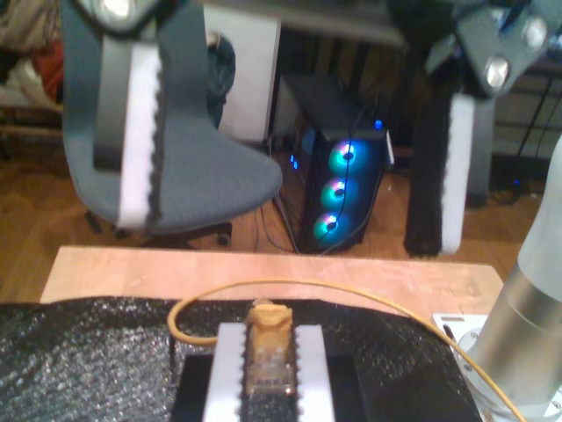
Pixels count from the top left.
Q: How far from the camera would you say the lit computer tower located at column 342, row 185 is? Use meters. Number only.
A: 1.790
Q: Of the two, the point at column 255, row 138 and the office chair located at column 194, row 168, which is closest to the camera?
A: office chair located at column 194, row 168
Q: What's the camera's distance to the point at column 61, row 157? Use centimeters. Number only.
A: 231.2
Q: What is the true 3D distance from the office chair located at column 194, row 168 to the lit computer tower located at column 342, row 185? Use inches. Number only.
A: 23.2
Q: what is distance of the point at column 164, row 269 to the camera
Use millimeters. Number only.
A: 686
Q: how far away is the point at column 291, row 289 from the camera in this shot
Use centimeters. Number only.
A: 68.0
